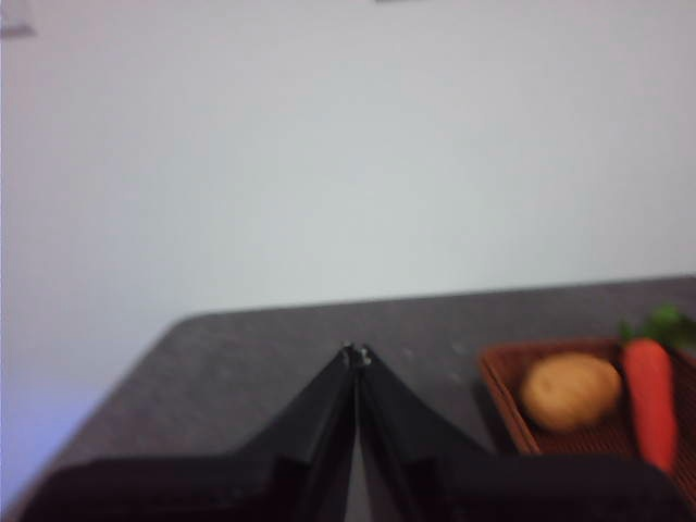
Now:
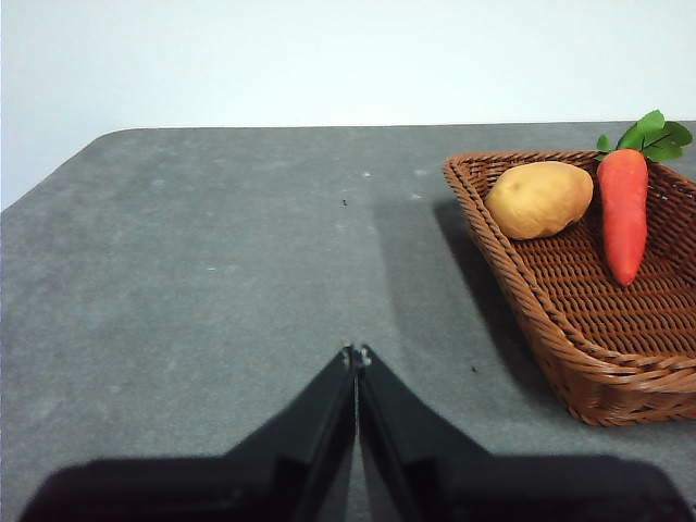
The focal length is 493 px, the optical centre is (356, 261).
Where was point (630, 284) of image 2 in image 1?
hidden
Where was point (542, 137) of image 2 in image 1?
[573, 304]
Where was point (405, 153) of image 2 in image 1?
[443, 328]
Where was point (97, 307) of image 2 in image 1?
hidden
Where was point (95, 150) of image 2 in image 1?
[169, 338]
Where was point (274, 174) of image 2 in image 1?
[324, 358]
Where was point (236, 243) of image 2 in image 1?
hidden
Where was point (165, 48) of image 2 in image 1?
[232, 247]
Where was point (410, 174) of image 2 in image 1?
[449, 352]
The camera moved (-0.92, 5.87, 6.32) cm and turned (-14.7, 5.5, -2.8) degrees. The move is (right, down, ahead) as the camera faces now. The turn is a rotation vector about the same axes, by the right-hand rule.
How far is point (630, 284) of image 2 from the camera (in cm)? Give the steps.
Same point in image 1: hidden, so can't triangulate
Depth by eye ≈ 36.5 cm
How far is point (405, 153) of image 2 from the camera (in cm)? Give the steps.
Same point in image 1: (443, 328)
Lens distortion: small
Without the rotation = (443, 328) rotated by (14.7, -5.5, 2.8) degrees = (394, 204)
Parallax in y = 204 - 153 = 51 px
Pixels from centre = 204 - 261 = -57 px
Depth = (focal length × move down - pixels from centre × move ahead) / parallax = (493 × 5.87 - (-57) × 6.32) / 51 = (2893.91 - (-360.24)) / 51 = 3254.15 / 51 = 63.8 cm
